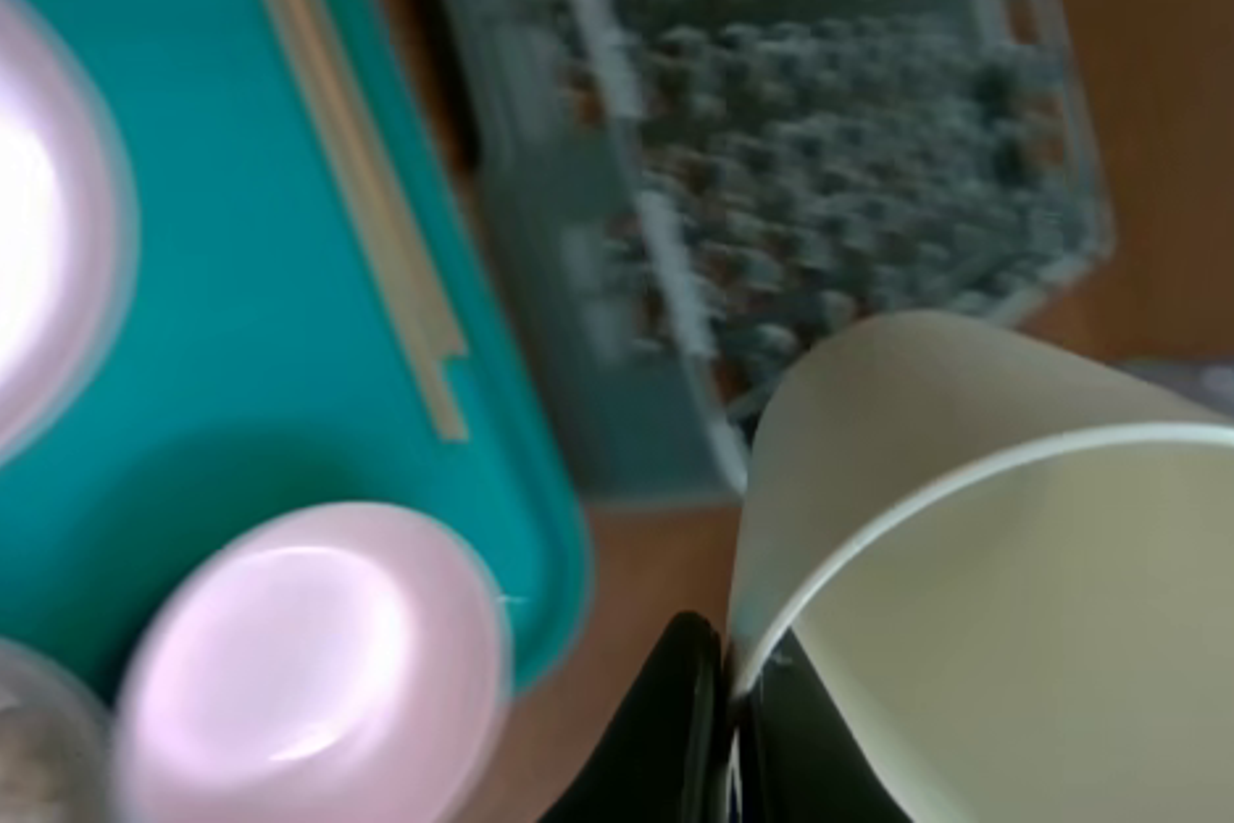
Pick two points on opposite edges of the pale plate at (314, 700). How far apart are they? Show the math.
True span ~ 11.7 cm
Edges: (135, 662), (506, 662)
Span in pixels = 506 - 135 = 371 px
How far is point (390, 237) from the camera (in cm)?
34.9
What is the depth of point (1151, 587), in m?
0.13
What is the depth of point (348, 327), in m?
0.34
